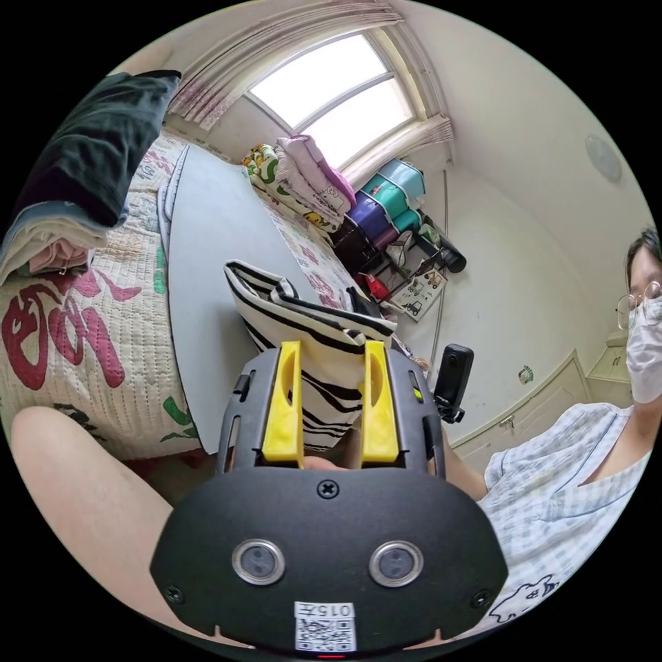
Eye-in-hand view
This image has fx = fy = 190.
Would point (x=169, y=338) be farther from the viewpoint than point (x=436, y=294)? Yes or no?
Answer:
No
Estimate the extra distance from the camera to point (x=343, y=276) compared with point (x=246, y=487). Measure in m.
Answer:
1.30 m
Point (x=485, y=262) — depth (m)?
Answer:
2.07 m
